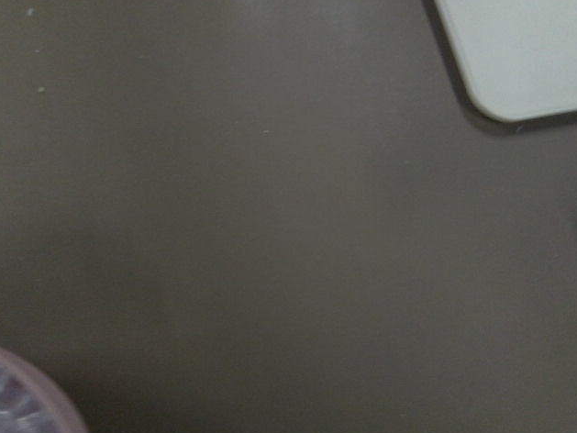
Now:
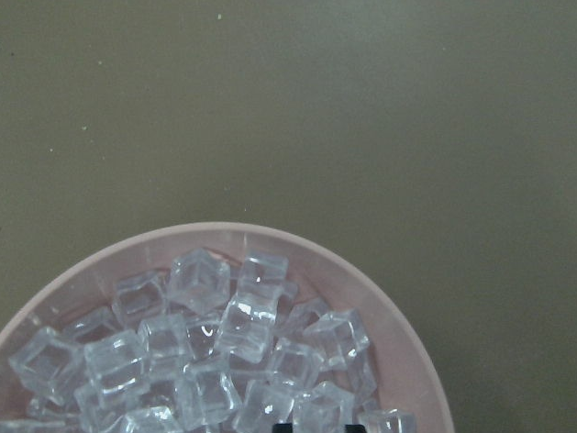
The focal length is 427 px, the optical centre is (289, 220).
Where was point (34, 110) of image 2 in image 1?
out of view
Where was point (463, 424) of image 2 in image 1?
out of view
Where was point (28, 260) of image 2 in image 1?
out of view
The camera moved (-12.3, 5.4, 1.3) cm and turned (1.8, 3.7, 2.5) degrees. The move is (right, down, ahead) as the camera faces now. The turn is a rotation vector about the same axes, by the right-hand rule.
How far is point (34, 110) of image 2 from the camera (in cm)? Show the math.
Same point in image 1: out of view, so can't triangulate
Depth by eye ≈ 28.7 cm
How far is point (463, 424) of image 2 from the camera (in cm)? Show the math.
Same point in image 1: out of view, so can't triangulate
Depth by eye ≈ 27.4 cm
